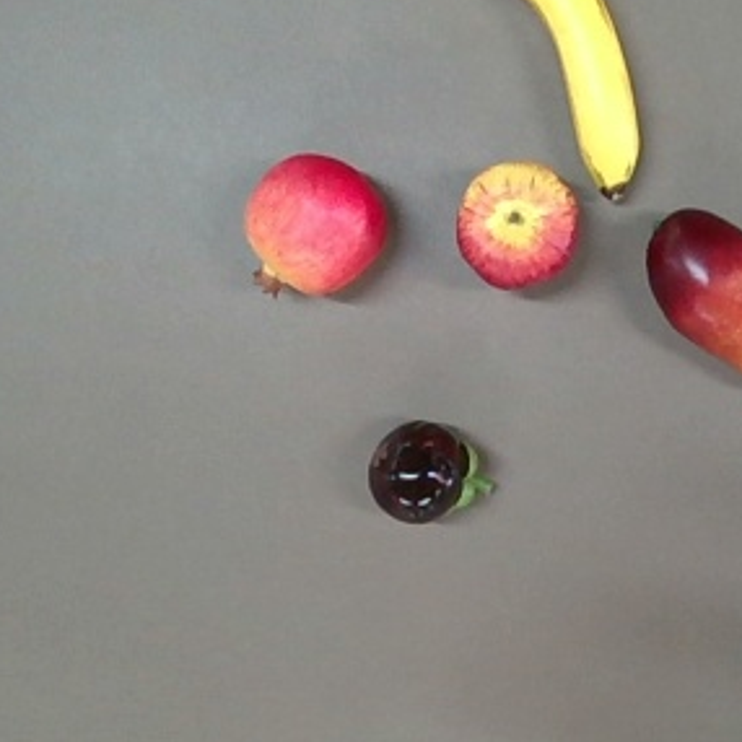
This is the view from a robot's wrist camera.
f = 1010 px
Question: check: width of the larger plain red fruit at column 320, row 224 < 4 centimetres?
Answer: no

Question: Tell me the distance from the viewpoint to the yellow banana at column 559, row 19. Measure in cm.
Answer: 55.8

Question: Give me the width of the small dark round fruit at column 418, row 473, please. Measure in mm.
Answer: 66

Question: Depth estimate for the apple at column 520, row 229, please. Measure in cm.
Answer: 55.4

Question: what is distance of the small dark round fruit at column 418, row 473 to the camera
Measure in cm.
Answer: 59.3

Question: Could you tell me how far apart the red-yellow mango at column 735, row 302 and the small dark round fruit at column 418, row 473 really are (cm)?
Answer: 20.6

